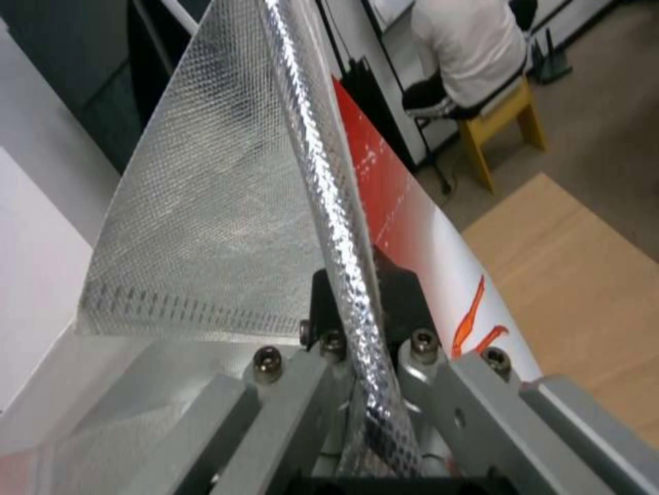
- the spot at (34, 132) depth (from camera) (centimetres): 73
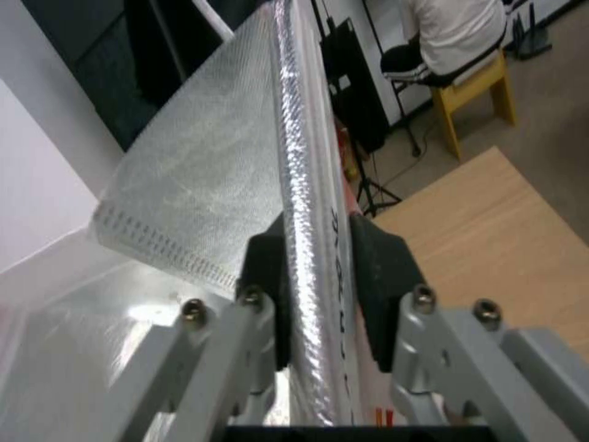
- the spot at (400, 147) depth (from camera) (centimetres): 239
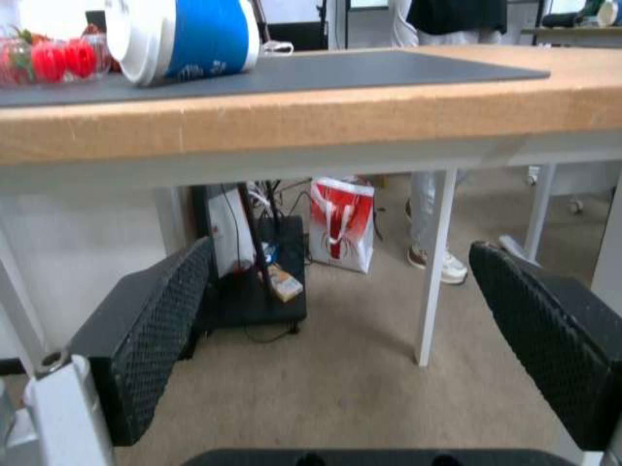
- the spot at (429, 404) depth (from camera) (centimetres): 91
